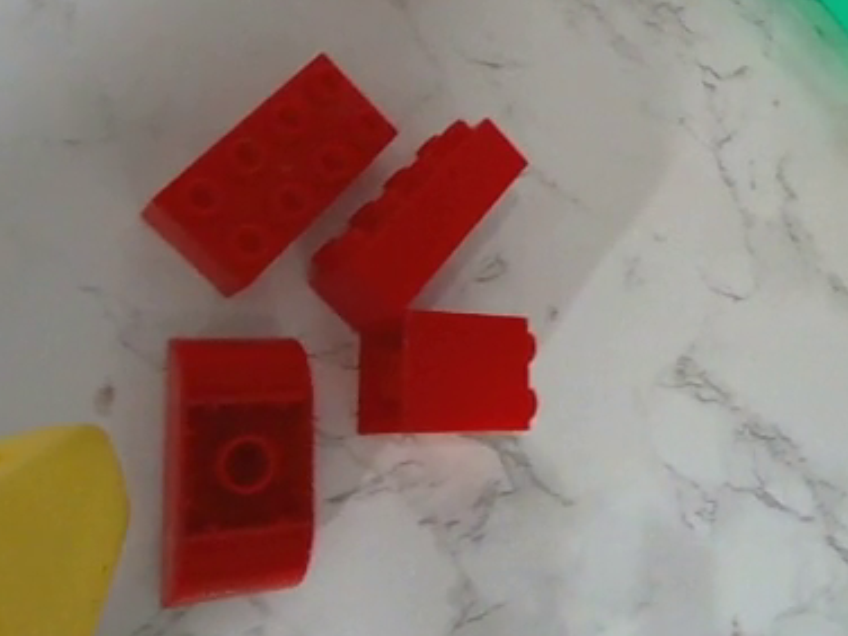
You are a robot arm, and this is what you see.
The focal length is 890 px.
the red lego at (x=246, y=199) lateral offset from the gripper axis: 3.2in left
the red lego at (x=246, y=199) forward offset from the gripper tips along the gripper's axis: 4.9in
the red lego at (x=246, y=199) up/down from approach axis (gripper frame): 1.5in down
